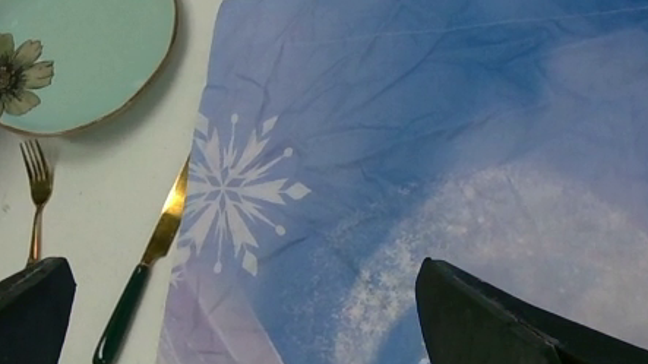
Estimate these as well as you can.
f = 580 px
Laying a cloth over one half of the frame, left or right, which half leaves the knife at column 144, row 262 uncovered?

right

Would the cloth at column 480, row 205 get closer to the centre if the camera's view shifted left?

no

